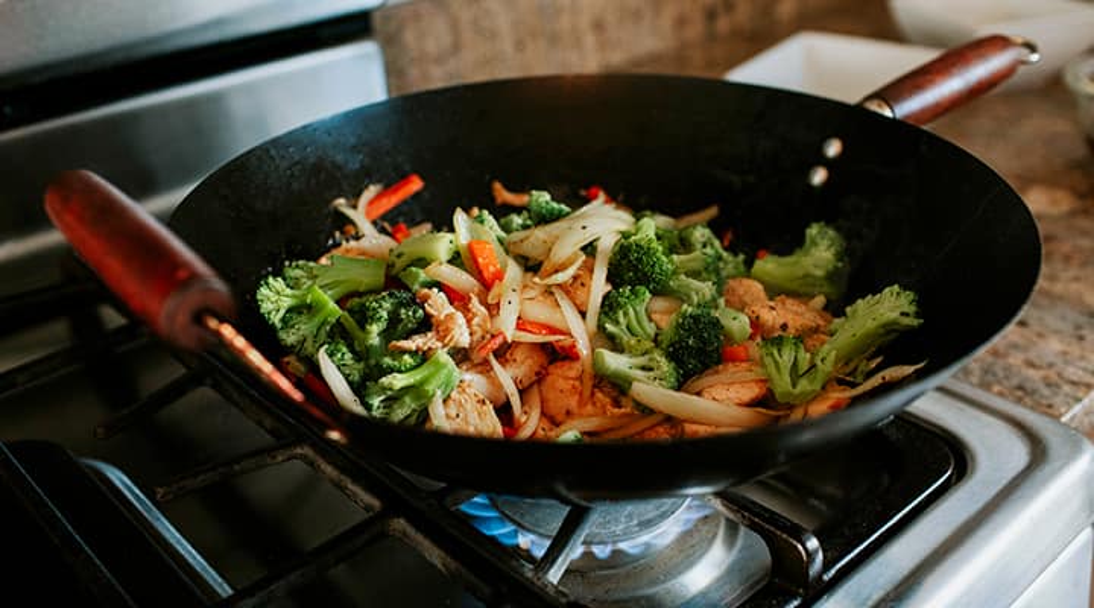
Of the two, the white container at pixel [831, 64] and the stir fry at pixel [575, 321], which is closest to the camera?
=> The stir fry.
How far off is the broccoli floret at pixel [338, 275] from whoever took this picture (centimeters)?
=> 58.6 centimeters.
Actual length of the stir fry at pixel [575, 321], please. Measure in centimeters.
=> 24.2 centimeters.
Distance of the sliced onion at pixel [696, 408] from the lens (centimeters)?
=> 53.3 centimeters.
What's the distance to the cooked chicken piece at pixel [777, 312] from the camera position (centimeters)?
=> 58.5 centimeters.
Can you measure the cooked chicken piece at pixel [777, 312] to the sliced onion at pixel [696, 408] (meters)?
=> 0.071 meters.
